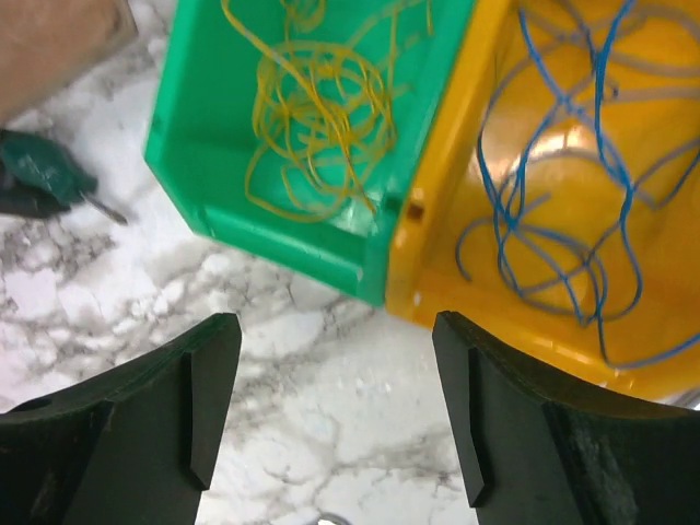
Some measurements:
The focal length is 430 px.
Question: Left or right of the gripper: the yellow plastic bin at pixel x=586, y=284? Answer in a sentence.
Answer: I'm going with right.

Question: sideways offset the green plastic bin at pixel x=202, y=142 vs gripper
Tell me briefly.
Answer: Roughly 6.7 cm to the left.

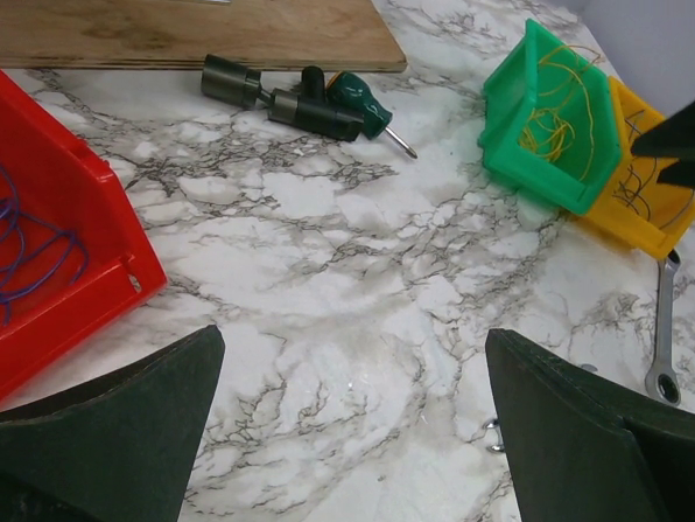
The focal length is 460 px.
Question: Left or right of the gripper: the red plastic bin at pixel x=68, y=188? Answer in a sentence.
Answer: I'm going with left.

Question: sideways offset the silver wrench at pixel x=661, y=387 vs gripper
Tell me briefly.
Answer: Roughly 28.4 cm to the right.

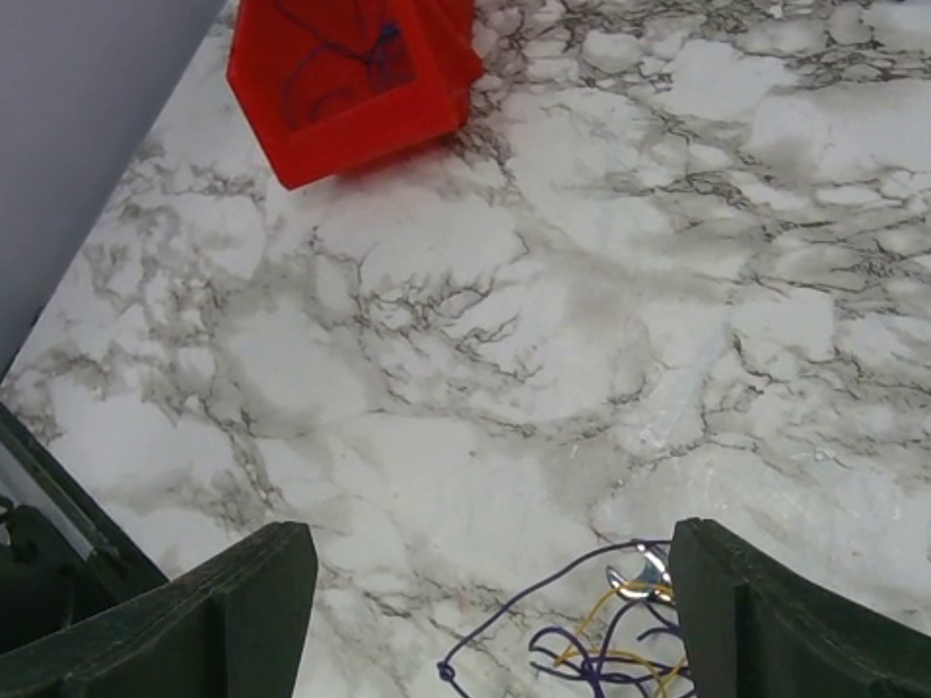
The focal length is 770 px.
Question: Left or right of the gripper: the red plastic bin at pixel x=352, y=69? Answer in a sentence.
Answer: I'm going with left.

